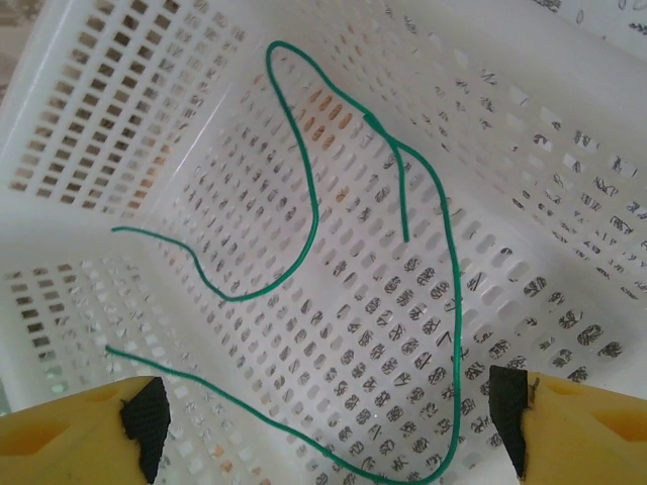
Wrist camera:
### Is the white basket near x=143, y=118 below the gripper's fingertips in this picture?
no

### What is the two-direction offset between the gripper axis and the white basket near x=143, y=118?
4.8 in to the left, 1.4 in up

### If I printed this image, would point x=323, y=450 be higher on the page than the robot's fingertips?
no

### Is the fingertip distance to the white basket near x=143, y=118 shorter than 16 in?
yes

